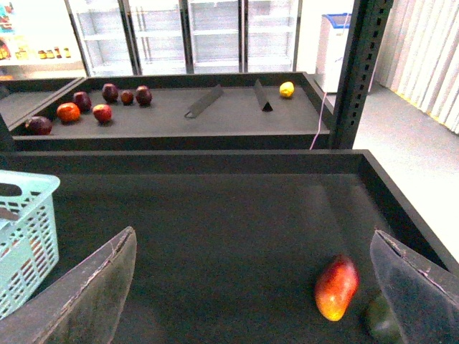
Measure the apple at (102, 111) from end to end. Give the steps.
Real size ≈ 8.2 cm
Edge pixels: (102, 104), (102, 123)
Size in pixels = 123 − 104 = 19 px
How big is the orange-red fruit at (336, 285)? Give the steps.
Real size ≈ 10.9 cm
Edge pixels: (321, 313), (351, 260)
Size in pixels = √((351 − 321)² + (313 − 260)²) = 61 px
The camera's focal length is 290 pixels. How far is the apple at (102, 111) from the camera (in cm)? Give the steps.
Distance from the camera = focal length × real size / size in pixels = 290 × 8.2 / 19 = 125.2 cm
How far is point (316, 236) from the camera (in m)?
0.64
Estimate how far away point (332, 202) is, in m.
0.74
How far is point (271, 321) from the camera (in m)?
0.48
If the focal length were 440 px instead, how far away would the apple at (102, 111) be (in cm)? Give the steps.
Distance from the camera = focal length × real size / size in pixels = 440 × 8.2 / 19 = 189.9 cm
